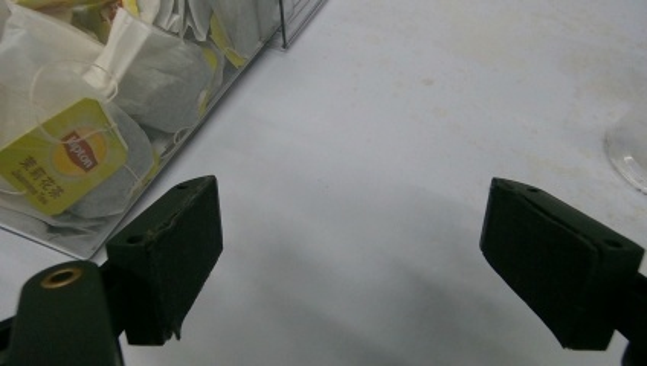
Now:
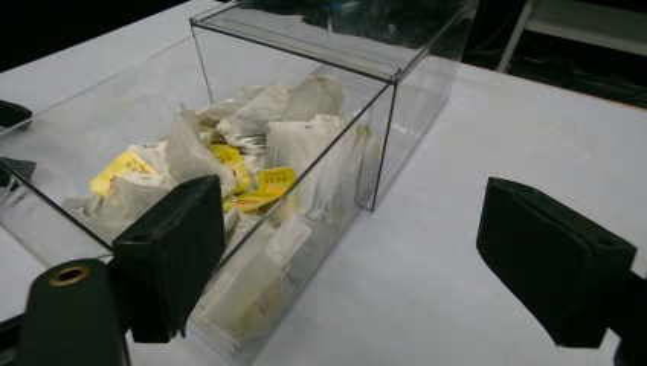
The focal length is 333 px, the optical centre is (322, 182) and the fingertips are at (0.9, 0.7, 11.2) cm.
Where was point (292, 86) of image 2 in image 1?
out of view
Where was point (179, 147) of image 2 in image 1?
out of view
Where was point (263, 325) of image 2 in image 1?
[97, 190]
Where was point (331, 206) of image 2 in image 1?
[200, 14]
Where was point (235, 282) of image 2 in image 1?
out of view
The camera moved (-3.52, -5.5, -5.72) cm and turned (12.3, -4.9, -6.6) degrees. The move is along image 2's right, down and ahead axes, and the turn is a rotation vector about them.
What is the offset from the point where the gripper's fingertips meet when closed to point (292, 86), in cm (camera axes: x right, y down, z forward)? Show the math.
Same point in image 1: out of view, so can't triangulate
Estimated depth ≈ 24.5 cm
Right of the camera = (x − centre x) × depth ÷ focal length = (292 − 322) × 24.5 ÷ 333 = -2.2 cm
Down from the camera = (y − centre y) × depth ÷ focal length = (86 − 182) × 24.5 ÷ 333 = -7.1 cm
From the fingertips = (right, down, depth) − fingertips = (-2.2, -7.1, 24.5) − (0.9, 0.7, 11.2) = (-3.1, -7.8, 13.3) cm
Between the fingers? no
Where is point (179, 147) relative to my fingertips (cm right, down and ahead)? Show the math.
Same point in image 1: out of view, so can't triangulate
Estimated depth ≈ 18.2 cm
Right of the camera = (x − centre x) × depth ÷ focal length = (179 − 322) × 18.2 ÷ 333 = -7.8 cm
Down from the camera = (y − centre y) × depth ÷ focal length = (147 − 182) × 18.2 ÷ 333 = -1.9 cm
From the fingertips = (right, down, depth) − fingertips = (-7.8, -1.9, 18.2) − (0.9, 0.7, 11.2) = (-8.7, -2.6, 7.0) cm
Between the fingers? no
